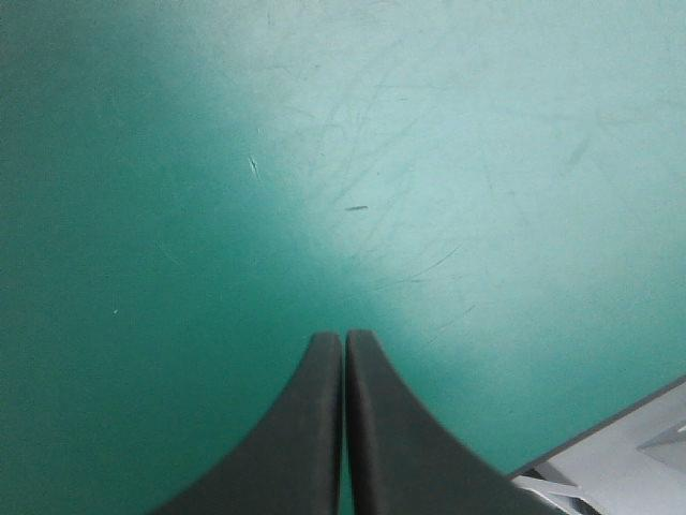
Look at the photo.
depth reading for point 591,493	0.22 meters
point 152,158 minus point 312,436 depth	0.17 meters
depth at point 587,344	0.22 meters
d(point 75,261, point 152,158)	0.06 meters
